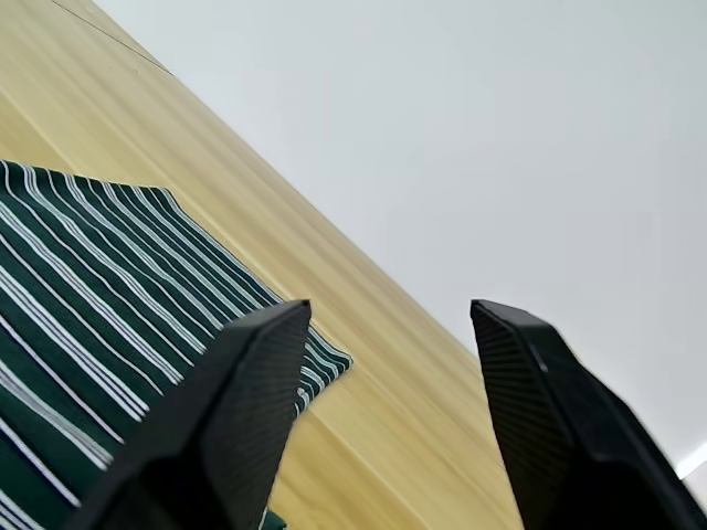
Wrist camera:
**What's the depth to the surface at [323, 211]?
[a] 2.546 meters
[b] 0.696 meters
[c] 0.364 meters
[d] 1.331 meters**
b

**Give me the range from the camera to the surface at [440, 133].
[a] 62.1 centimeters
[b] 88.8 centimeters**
a

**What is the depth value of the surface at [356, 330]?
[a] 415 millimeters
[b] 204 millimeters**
a

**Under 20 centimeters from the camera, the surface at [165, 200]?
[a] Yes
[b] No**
b

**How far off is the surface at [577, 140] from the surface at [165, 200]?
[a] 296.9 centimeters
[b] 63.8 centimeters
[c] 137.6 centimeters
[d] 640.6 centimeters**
b

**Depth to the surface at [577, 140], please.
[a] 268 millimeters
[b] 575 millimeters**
b

